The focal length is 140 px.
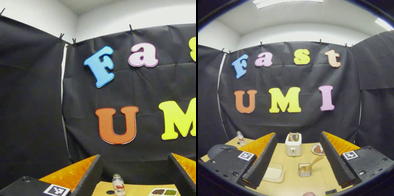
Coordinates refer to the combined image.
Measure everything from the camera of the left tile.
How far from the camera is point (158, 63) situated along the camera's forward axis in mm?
896

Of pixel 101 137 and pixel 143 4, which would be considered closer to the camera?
pixel 101 137

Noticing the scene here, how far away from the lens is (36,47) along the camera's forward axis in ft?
3.110

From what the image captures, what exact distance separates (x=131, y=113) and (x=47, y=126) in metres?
0.618

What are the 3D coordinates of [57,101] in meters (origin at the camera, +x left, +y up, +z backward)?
(0.326, -0.028, -1.091)

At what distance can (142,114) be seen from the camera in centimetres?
85.6

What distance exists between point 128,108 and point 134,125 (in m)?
0.140

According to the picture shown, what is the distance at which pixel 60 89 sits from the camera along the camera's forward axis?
3.717 ft

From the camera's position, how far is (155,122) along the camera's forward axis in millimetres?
791

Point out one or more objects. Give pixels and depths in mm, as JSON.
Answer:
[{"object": "divided dish", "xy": [162, 195], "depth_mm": 480}, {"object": "small bottle", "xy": [118, 184], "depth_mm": 543}]

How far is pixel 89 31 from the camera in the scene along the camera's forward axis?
1.662 meters

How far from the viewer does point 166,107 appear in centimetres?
78.5

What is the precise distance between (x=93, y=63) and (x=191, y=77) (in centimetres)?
77.2

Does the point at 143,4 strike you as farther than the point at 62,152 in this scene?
Yes

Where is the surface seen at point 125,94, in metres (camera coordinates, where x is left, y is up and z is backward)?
(-0.191, 0.024, -0.957)

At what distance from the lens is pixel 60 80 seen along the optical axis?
1140 millimetres

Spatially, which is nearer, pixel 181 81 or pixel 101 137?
pixel 181 81

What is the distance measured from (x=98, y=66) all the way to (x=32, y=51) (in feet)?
1.801
